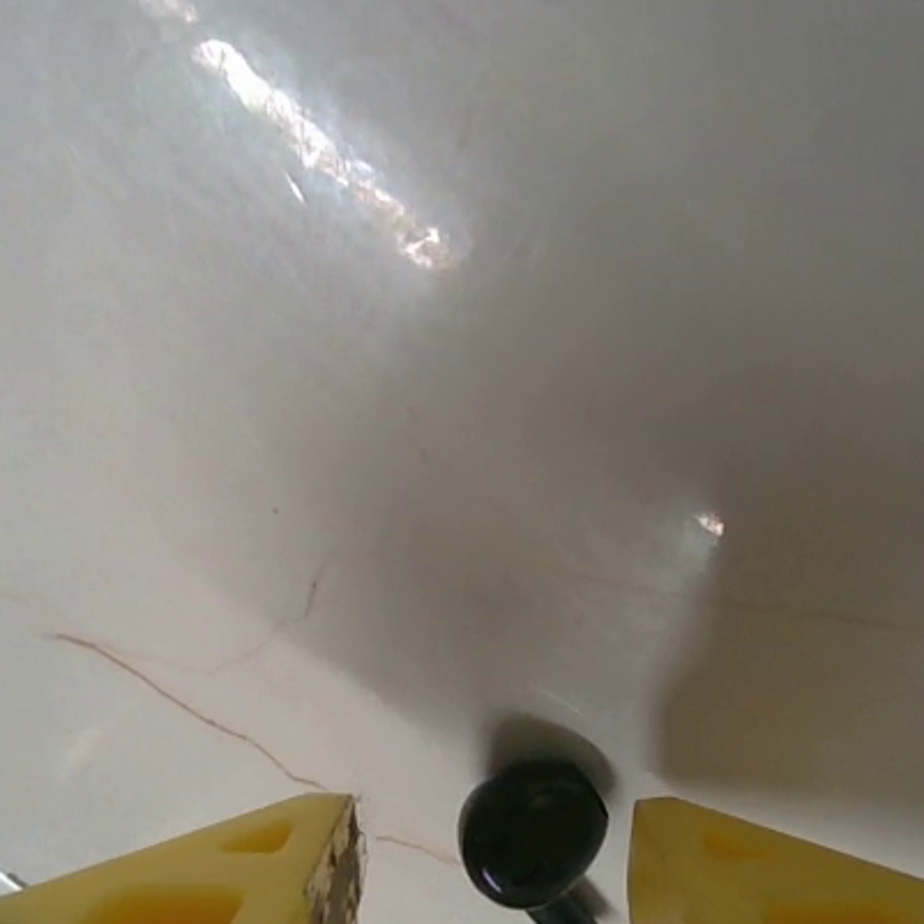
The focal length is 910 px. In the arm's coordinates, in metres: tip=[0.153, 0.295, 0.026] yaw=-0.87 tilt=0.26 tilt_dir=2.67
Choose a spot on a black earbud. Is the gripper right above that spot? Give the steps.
Black earbud: pixel (533, 837)
Spot straight below the gripper: (494, 838)
Error right in the picture ≈ 0.003 m
Error up in the picture ≈ 0.002 m
Picture right, in the arm's axes = (cos(yaw), sin(yaw)) = (cos(-0.87), sin(-0.87)) = (0.645, -0.764)
Picture up, in the arm's axes = (-sin(yaw), cos(yaw)) = (0.764, 0.645)
Move = error right × picture right + error up × picture up = 0.003 × (0.645, -0.764) + 0.002 × (0.764, 0.645) = (0.003, -0.001) m
Goal = tip + move = (0.153, 0.295) + (0.003, -0.001) = (0.156, 0.294) m
Distance to move = √(0.003² + (-0.001)²) = 0.003 m
Lined up (within 0.02 m)? 0.003 < 0.02, so yes
